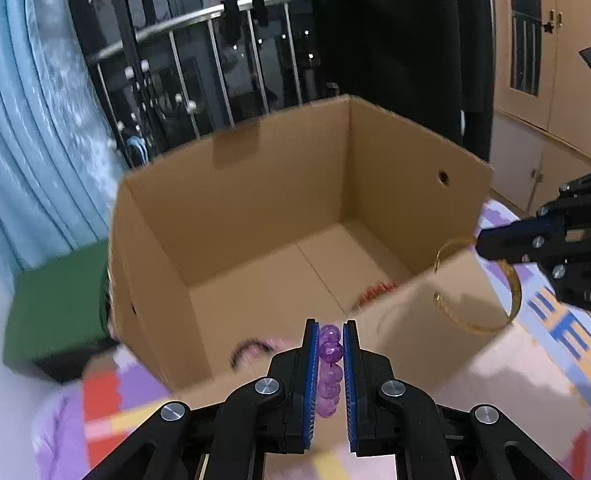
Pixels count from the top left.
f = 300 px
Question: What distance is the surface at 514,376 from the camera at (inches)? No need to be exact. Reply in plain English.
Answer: The estimated depth of the surface at 514,376 from the camera is 10 in.

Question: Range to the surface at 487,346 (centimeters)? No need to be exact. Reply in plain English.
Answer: The distance between the lens and the surface at 487,346 is 23 cm.

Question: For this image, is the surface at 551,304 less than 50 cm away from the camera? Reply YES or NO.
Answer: YES.

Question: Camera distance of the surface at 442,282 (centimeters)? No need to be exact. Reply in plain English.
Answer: The estimated depth of the surface at 442,282 from the camera is 25 cm.

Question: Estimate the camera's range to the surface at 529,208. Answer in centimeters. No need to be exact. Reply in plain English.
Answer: In camera coordinates, the surface at 529,208 has a depth of 125 cm.

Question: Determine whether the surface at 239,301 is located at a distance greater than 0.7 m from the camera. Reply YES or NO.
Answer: NO.

